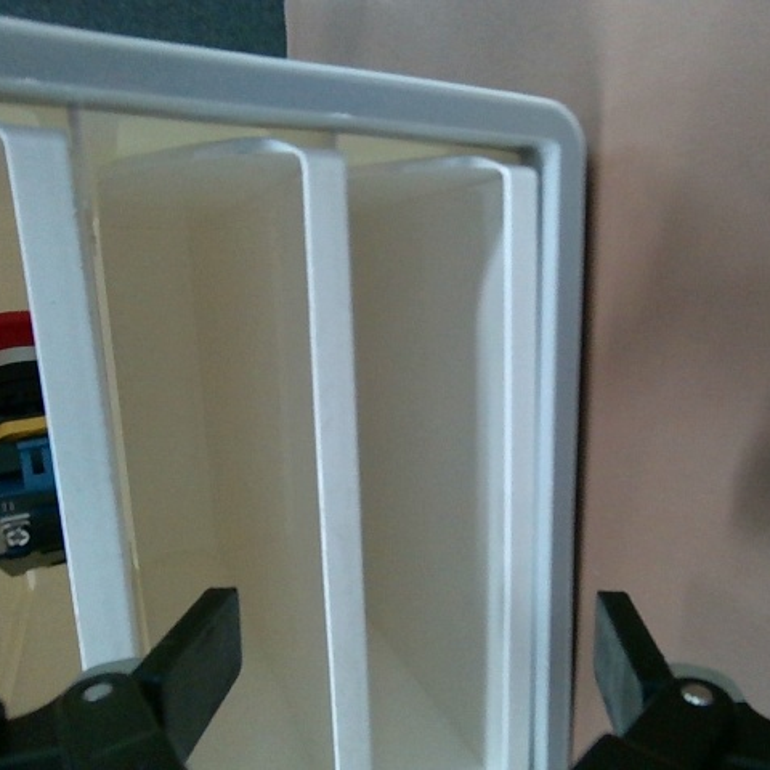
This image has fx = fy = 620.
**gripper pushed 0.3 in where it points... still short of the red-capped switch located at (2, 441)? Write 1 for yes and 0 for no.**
1

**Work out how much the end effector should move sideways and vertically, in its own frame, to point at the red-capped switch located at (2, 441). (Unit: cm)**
left by 12.2, up by 4.6

